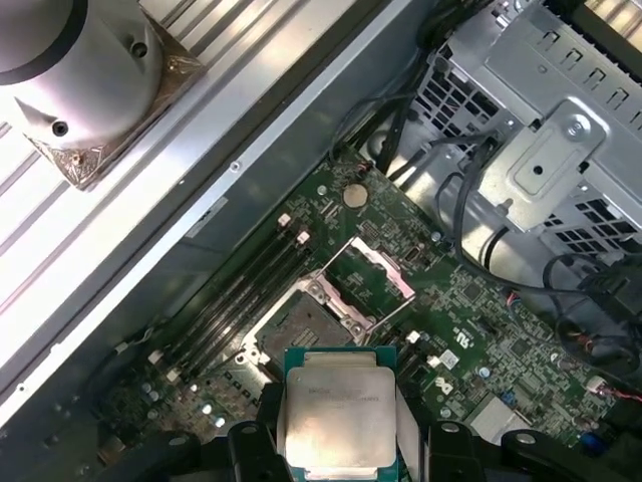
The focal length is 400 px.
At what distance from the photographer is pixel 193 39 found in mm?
366

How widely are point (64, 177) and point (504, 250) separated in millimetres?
389

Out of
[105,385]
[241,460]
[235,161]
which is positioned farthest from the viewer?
[105,385]

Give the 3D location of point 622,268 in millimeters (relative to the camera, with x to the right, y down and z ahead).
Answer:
(198, 15, 257)

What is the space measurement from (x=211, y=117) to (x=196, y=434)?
271mm

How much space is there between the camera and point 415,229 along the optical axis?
327 mm

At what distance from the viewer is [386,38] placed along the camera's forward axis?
20.6 cm

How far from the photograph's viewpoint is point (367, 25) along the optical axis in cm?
18.5

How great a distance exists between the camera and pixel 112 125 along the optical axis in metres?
0.337

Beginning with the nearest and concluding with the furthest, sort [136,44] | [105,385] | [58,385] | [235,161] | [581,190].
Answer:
[235,161] < [58,385] < [581,190] < [105,385] < [136,44]

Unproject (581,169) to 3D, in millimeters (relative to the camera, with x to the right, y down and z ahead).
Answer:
(168, -49, 251)

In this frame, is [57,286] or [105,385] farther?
[57,286]

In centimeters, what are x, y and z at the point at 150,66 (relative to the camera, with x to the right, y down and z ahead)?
(-14.3, -15.2, 33.6)

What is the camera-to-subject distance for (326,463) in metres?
0.152

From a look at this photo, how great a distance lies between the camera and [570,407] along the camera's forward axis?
31.4cm

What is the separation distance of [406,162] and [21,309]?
14.46 inches

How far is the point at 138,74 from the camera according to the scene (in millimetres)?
326

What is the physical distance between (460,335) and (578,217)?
12.4 cm

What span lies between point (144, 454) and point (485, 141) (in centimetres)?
26.3

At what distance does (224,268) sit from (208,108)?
5.88 inches

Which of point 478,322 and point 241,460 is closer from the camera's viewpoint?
point 241,460

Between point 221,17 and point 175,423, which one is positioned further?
point 221,17

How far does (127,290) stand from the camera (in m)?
0.179
